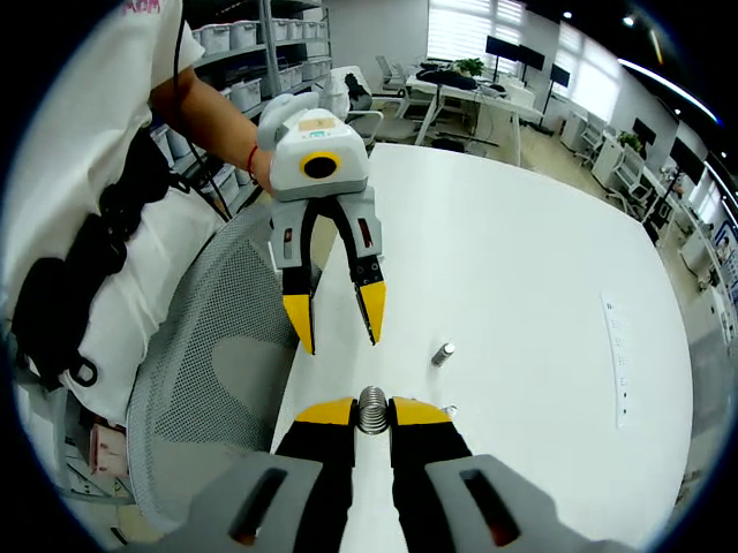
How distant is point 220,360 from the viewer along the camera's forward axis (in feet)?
0.853

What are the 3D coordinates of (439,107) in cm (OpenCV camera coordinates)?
(56.2, -152.7, 162.1)

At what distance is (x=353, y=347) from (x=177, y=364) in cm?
23.5

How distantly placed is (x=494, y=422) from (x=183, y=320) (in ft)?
1.344

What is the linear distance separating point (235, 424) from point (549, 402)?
17.64 inches

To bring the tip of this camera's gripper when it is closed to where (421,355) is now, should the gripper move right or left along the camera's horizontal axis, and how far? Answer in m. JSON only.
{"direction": "right", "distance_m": 0.060}

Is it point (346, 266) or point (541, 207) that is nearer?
point (346, 266)

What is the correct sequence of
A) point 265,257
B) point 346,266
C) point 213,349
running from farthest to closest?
point 346,266, point 265,257, point 213,349

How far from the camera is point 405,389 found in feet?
0.954

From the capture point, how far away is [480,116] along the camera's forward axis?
2039mm

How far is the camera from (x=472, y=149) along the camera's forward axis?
2149mm

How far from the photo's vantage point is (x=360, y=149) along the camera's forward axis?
150 millimetres

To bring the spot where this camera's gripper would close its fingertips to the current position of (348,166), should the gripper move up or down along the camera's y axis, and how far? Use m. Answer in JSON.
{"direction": "up", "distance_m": 0.147}

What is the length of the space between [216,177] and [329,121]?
66.38 inches

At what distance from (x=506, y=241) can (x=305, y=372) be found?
0.435 meters

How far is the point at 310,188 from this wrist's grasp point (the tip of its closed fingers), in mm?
156

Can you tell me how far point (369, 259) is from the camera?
19.3cm

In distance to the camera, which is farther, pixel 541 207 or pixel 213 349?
pixel 541 207

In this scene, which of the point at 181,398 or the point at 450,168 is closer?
the point at 181,398

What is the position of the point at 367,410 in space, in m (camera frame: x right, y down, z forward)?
(-0.003, 0.056, 0.099)

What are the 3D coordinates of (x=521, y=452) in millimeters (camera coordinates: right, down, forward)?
(202, 229, 227)

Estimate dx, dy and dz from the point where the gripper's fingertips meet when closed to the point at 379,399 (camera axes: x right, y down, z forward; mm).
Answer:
(-1, -7, -17)

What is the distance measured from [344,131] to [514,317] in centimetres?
35.5

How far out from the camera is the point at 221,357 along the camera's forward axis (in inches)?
10.33

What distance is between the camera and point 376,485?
22.1cm

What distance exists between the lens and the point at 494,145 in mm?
2299

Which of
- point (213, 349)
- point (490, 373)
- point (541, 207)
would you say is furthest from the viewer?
point (541, 207)
